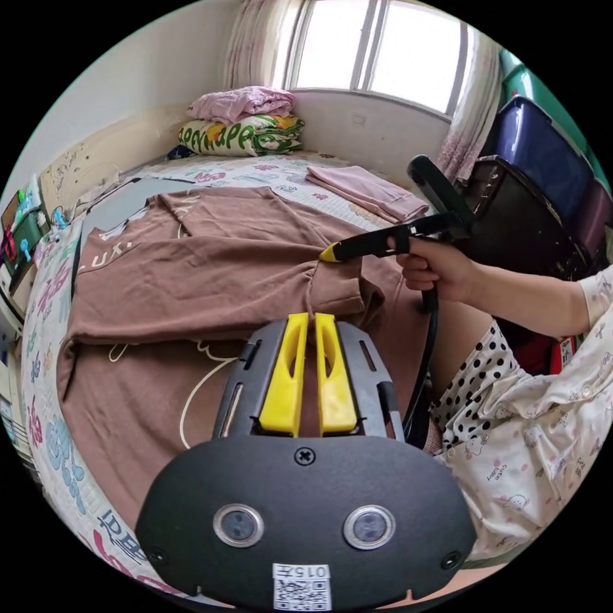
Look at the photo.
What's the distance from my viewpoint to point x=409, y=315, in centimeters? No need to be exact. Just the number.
35
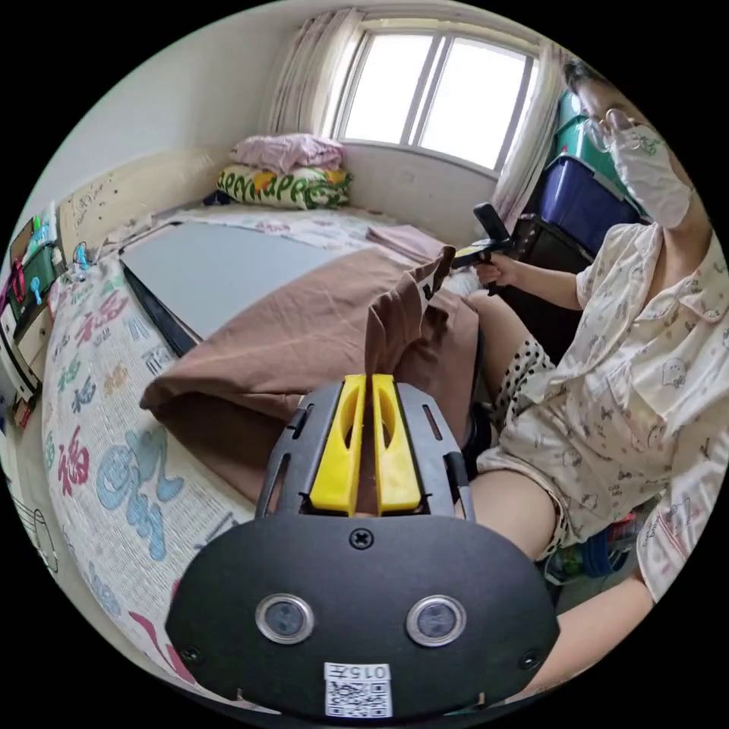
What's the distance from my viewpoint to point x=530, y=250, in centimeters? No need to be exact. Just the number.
94
